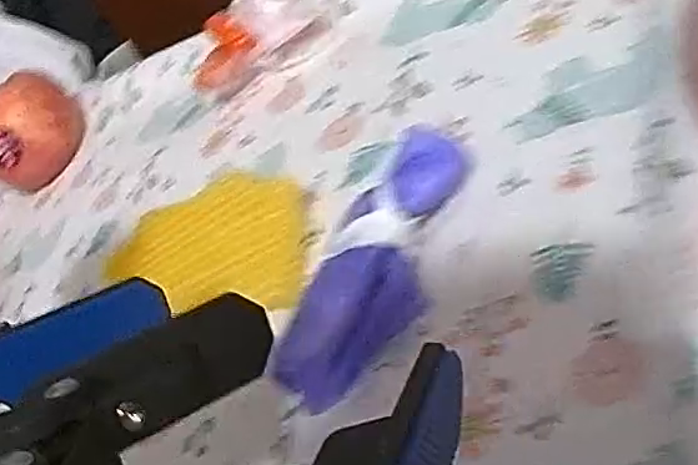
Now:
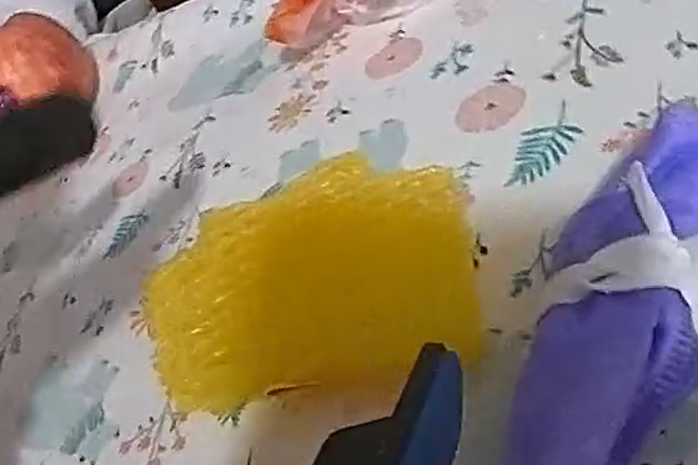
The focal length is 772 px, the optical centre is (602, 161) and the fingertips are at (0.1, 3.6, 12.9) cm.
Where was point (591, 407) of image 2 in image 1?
[321, 326]
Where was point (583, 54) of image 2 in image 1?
[407, 89]
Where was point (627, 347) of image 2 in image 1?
[349, 286]
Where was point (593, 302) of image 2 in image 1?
[334, 258]
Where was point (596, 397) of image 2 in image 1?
[324, 319]
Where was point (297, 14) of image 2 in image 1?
[221, 67]
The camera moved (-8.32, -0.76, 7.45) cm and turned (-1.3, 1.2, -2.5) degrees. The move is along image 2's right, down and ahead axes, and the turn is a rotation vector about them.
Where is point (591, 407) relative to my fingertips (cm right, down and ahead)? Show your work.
Same point in image 1: (321, 326)
Lens distortion: too large to triangulate
Depth by eye ≈ 13.0 cm
Right of the camera ≈ -0.2 cm
Down from the camera ≈ 4.3 cm
Offset = (right, down, depth) - fingertips = (-0.2, 4.3, 13.0) - (0.1, 3.6, 12.9) = (-0.3, 0.7, 0.1) cm
Would closing now pinch that exact spot? yes
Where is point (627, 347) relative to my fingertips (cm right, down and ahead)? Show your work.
Same point in image 1: (349, 286)
Lens distortion: small
Corrected for the turn = (349, 286) rotated by (1.3, -1.2, 2.5) degrees = (327, 257)
Shift in x = 327 - 627 = -300 px
Pixels from centre = 327 - 602 = -275 px
Depth = (focal length × move right - pixels from centre × move ahead) / shift = (772 × (-8.32) - (-275) × 7.45) / (-300) = (-6423.04 - (-2048.75)) / (-300) = -4374.29 / (-300) = 14.6 cm
Right of the camera = (x - centre x) × depth / focal length = (627 - 602) × 14.6 / 772 = 0.5 cm
Down from the camera = (y - centre y) × depth / focal length = (347 - 161) × 14.6 / 772 = 3.5 cm
Offset = (right, down, depth) - fingertips = (0.5, 3.5, 14.6) - (0.1, 3.6, 12.9) = (0.4, -0.1, 1.7) cm
Would closing now pinch that exact spot? no
